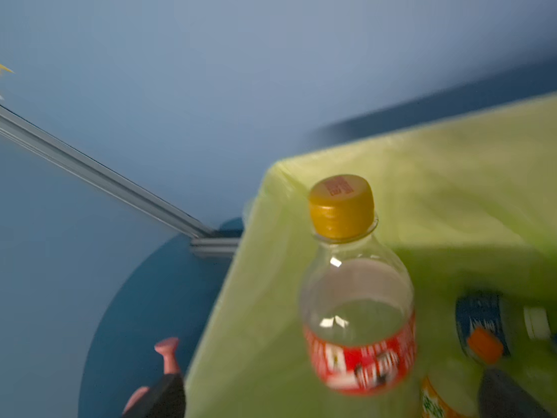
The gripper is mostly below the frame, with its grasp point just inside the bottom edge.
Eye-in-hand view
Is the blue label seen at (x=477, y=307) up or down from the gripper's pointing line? down
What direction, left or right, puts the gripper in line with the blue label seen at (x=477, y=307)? right
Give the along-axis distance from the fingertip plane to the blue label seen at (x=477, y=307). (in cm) approx. 18.9 cm
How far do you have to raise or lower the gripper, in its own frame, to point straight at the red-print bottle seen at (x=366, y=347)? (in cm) down 7.0 cm
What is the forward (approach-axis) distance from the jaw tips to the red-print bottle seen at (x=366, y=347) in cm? approx. 7.4 cm
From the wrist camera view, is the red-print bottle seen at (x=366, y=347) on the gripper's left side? no
